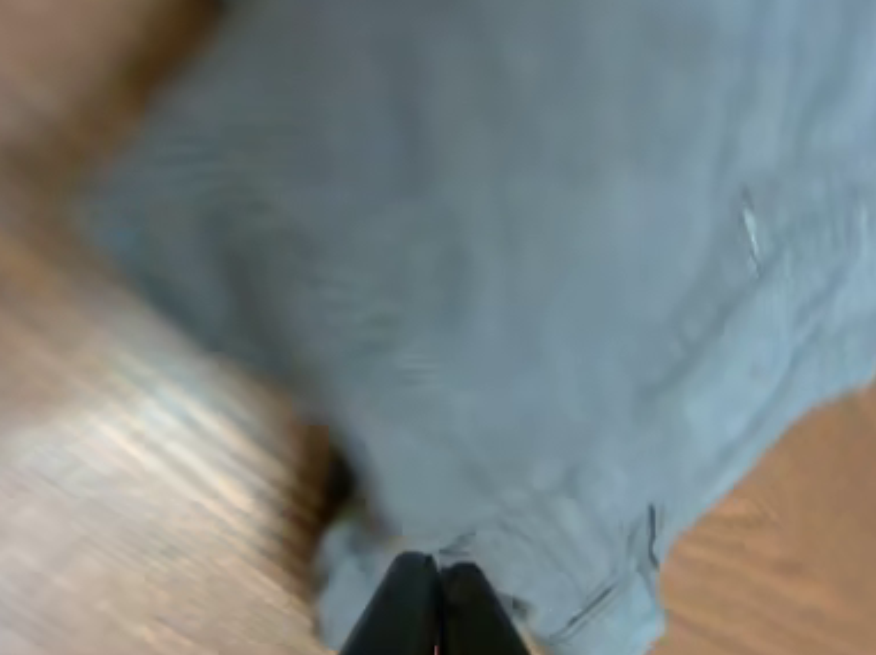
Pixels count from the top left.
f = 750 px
how far do I still have to push forward to be even with the grey cloth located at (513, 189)
0.118 meters
For this frame, decide whether the end effector is aligned with the grey cloth to within 0.01 meters. Write 1 for yes and 0 for no.
0
